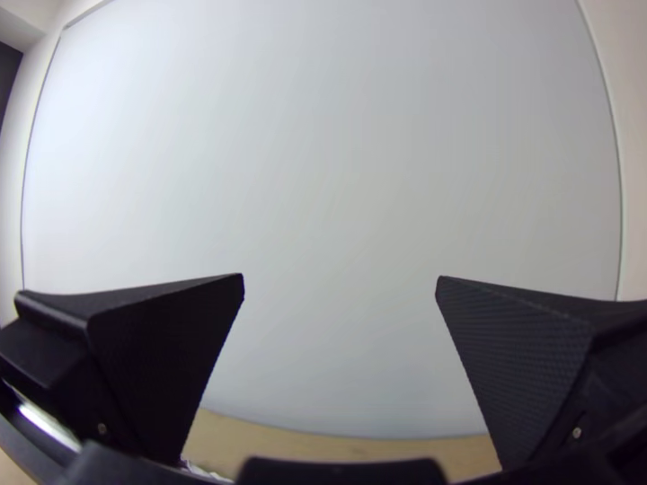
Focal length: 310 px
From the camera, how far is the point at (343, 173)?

54.0 cm

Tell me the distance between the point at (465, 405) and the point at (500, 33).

77.6 cm

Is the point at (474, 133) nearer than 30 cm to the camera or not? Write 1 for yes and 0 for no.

0

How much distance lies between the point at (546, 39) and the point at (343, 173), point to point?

56.2 cm

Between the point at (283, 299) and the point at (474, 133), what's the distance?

47.1 cm

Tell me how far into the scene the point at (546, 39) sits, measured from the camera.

43.1 cm

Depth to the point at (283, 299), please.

57.2 cm

